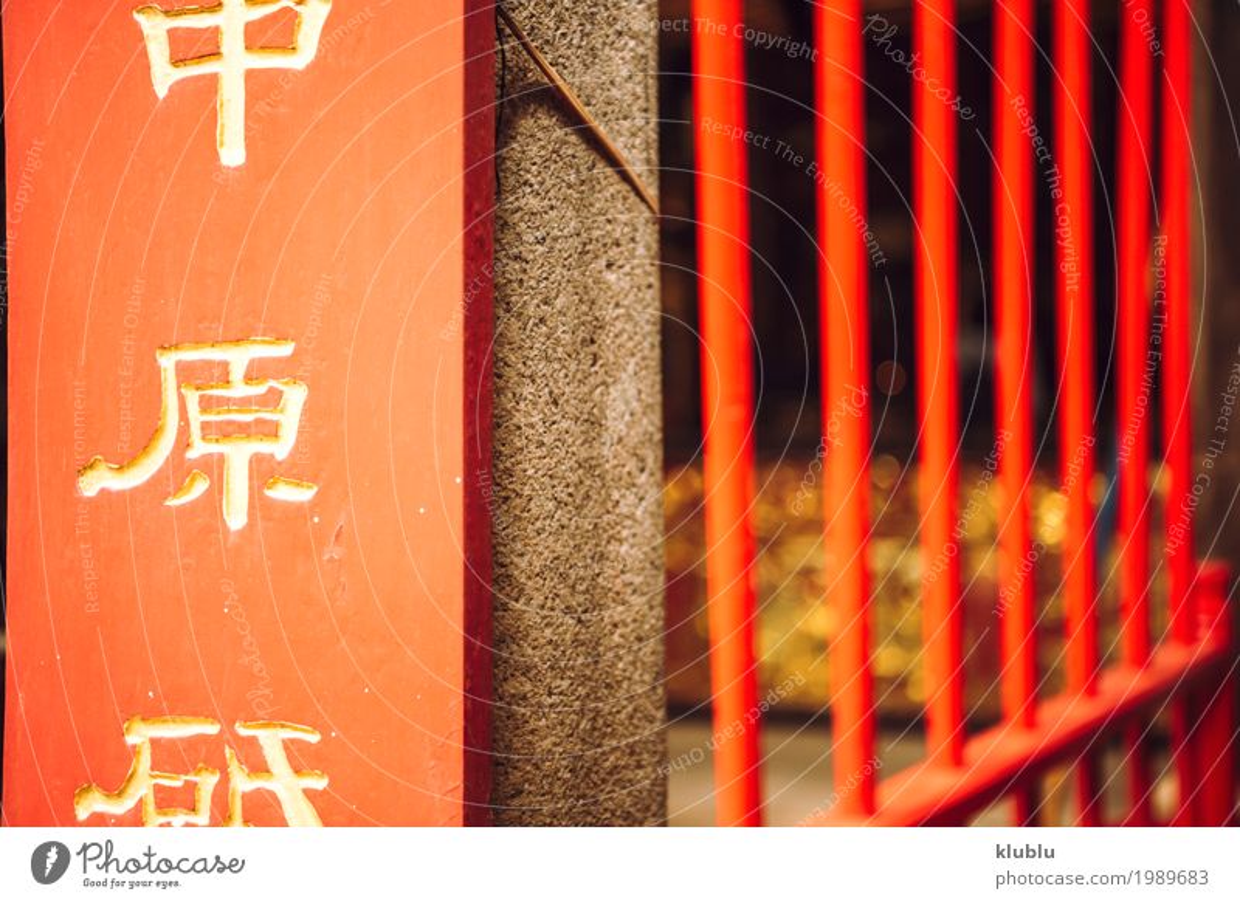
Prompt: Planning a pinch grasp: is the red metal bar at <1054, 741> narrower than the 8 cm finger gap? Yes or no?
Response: yes

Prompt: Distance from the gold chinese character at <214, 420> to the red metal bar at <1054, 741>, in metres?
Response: 0.604 m

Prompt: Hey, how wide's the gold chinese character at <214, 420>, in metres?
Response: 0.098 m

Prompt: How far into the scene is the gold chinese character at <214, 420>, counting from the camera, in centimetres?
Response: 85.5 cm

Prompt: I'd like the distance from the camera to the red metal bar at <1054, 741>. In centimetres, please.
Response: 110.2 cm

